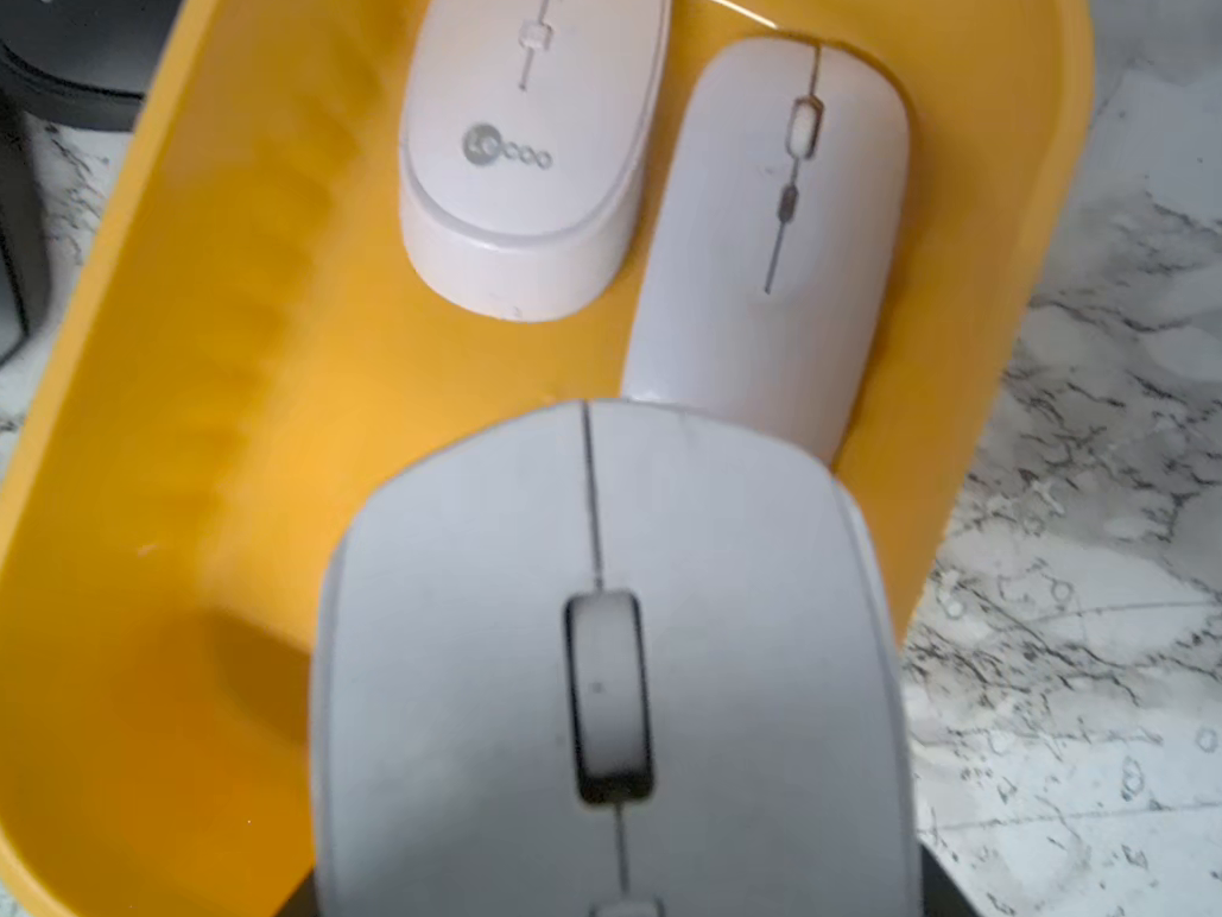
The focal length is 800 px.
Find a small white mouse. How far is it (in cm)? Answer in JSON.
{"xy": [618, 872], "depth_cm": 7.0}
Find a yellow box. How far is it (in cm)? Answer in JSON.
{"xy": [261, 362], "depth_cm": 20.5}
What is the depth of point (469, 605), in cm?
7.3
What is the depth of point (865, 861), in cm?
7.2
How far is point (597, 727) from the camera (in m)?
0.07
